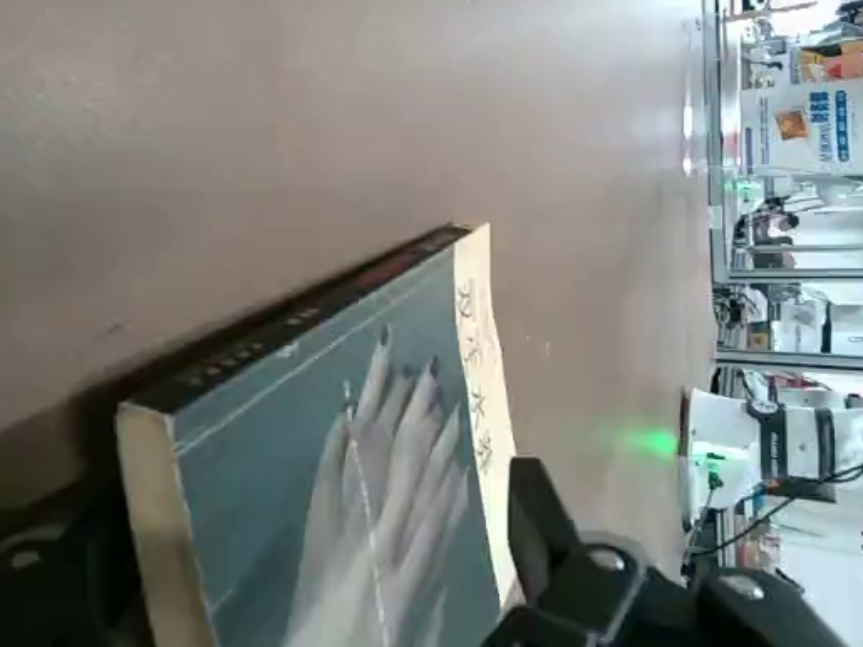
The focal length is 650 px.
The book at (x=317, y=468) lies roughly 7 millimetres from the fingertips.
